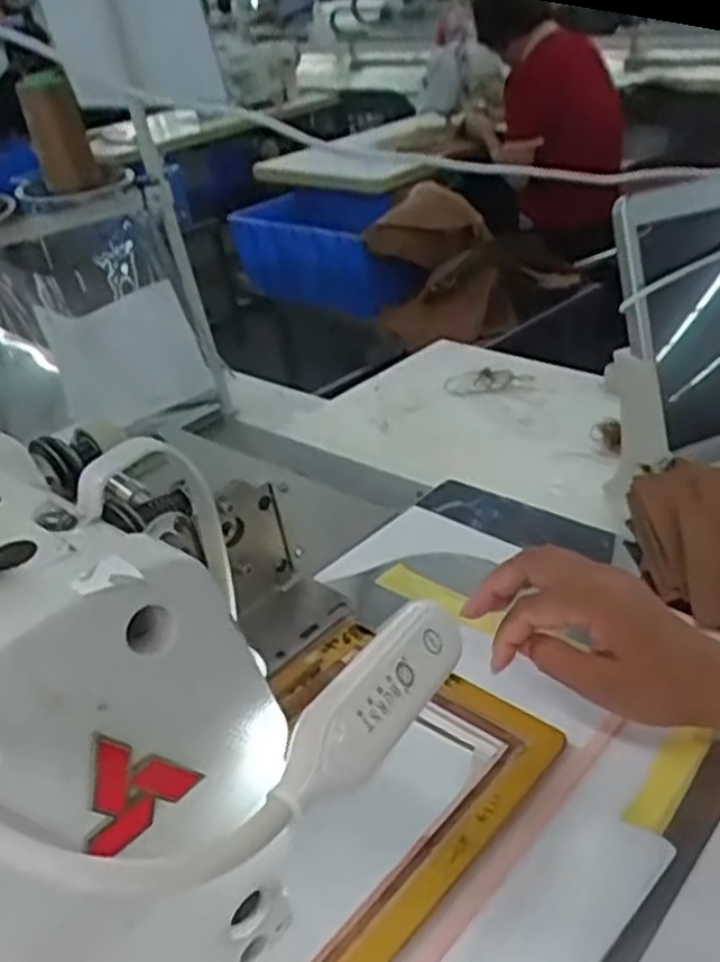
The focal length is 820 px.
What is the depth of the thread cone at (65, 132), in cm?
88.0
